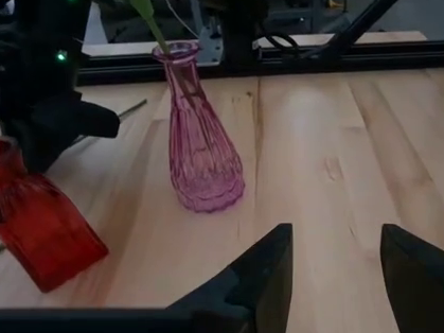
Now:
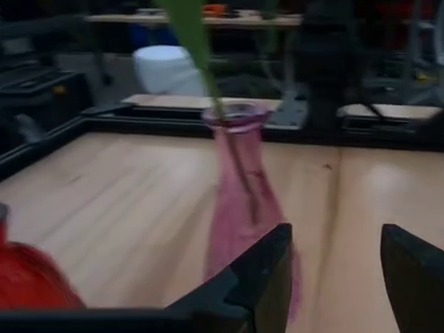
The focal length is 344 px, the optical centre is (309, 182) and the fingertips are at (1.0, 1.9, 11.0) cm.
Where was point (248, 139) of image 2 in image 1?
[188, 69]
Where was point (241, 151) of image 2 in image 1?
[184, 80]
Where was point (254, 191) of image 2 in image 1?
[200, 110]
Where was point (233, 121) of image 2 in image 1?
[175, 55]
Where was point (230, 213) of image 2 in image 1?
[186, 128]
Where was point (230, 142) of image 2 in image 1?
[175, 73]
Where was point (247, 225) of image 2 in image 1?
[200, 137]
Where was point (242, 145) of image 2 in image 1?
[184, 75]
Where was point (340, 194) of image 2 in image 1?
[263, 115]
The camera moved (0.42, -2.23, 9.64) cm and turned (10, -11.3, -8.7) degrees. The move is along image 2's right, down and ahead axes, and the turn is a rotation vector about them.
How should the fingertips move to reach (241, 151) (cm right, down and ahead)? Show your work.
Match in image 1: (184, 80)
Lens distortion: small
With the camera's turn undone = (184, 80) rotated by (-10, 11.3, 8.7) degrees = (270, 135)
Disparity in x = 270 - 241 = 29 px
Pixels from centre = 270 - 309 = -39 px
Depth = (focal length * move right - pixels from centre * move ahead) / disparity = (344 * 0.42 - (-39) * 9.64) / 29 = (144.48 - (-375.96)) / 29 = 520.44 / 29 = 17.9 cm
Right of the camera = (x - centre x) * depth / focal length = (241 - 309) * 17.9 / 344 = -3.5 cm
Down from the camera = (y - centre y) * depth / focal length = (151 - 182) * 17.9 / 344 = -1.6 cm
Offset = (right, down, depth) - fingertips = (-3.5, -1.6, 17.9) - (1.0, 1.9, 11.0) = (-4.5, -3.5, 6.9) cm
Would the fingertips close on that exact spot? no
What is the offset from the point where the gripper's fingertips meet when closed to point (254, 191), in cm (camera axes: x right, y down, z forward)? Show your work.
Match in image 1: (200, 110)
Lens distortion: small
With the camera's turn undone = (200, 110) rotated by (-10, 11.3, 8.7) degrees = (280, 163)
Disparity in y = 163 - 191 = -28 px
Pixels from centre = 163 - 182 = -19 px
Depth = (focal length * move down - pixels from centre * move ahead) / disparity = (344 * (-2.23) - (-19) * 9.64) / (-28) = (-767.12 - (-183.16)) / (-28) = -583.96 / (-28) = 20.9 cm
Right of the camera = (x - centre x) * depth / focal length = (254 - 309) * 20.9 / 344 = -3.3 cm
Down from the camera = (y - centre y) * depth / focal length = (191 - 182) * 20.9 / 344 = 0.5 cm
Offset = (right, down, depth) - fingertips = (-3.3, 0.5, 20.9) - (1.0, 1.9, 11.0) = (-4.3, -1.4, 9.9) cm
Would the fingertips close on that exact spot? no
